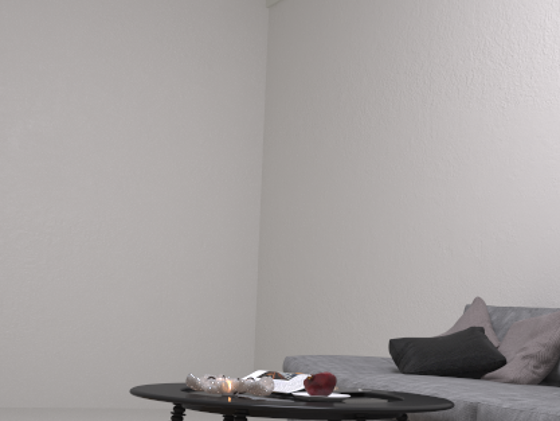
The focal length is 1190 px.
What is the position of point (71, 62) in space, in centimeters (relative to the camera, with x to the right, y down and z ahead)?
(-142, -101, 815)

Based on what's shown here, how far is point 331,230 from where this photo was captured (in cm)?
750

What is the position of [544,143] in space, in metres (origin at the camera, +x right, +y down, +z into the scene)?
(1.21, -0.31, 5.46)

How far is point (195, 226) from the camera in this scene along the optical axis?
27.6 ft

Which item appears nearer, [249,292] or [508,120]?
[508,120]

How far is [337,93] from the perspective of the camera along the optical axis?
297 inches

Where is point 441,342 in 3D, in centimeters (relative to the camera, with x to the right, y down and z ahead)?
(65, 53, 476)

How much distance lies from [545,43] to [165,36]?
11.8 feet

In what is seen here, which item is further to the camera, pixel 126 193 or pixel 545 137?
pixel 126 193

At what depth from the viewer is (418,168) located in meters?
6.52

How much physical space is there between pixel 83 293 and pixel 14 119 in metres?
1.26

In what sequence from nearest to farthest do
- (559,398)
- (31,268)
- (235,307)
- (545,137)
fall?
(559,398), (545,137), (31,268), (235,307)

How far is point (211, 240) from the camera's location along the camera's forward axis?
8.47 meters

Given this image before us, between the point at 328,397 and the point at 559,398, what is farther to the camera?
the point at 559,398

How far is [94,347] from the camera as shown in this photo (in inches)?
318

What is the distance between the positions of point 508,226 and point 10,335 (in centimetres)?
369

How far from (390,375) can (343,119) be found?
3158mm

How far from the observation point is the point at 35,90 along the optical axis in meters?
8.04

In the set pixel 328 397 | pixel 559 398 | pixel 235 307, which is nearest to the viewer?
pixel 328 397

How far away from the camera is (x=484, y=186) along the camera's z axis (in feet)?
19.3

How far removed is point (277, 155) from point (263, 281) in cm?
90

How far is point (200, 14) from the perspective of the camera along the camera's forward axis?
855 centimetres

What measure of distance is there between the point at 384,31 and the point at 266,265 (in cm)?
214
